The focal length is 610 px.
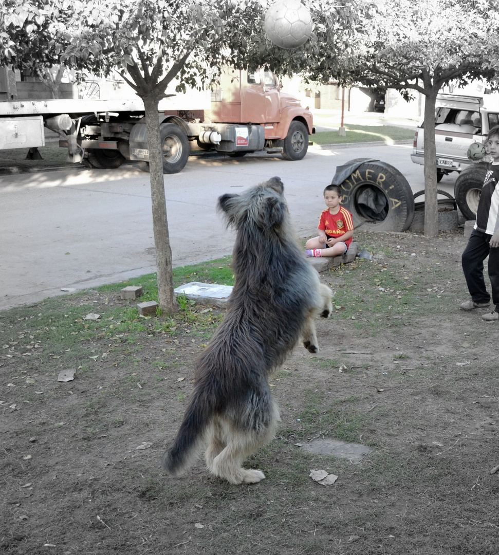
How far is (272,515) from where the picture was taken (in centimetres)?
313

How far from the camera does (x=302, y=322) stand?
338 centimetres

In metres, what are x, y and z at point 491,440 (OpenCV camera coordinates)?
(1.51, 1.01, 3.79)

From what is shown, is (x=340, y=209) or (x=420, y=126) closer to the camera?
(x=340, y=209)

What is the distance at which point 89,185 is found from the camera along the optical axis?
14.4 meters

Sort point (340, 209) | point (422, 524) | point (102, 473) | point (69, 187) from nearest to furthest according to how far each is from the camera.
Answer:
point (422, 524) → point (102, 473) → point (340, 209) → point (69, 187)

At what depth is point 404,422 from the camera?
404cm

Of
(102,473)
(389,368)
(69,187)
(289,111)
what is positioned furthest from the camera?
(289,111)

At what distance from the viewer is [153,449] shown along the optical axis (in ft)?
12.4

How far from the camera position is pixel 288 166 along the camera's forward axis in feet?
60.3

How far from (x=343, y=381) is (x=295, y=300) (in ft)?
5.21

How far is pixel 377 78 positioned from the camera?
919 cm

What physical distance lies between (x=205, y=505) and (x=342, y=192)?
23.7ft

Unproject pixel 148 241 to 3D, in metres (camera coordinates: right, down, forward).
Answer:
(-1.54, -0.55, 9.32)

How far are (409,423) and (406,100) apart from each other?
7136 millimetres

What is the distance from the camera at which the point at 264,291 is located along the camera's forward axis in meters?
3.26

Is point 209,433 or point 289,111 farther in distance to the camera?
point 289,111

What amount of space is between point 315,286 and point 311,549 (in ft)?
4.40

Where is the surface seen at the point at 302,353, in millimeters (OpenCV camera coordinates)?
(457, 659, 5246)

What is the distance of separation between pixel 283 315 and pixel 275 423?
569 millimetres

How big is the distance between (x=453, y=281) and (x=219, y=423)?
16.1 feet

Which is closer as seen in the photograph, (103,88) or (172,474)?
(172,474)

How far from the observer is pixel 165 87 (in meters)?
5.72
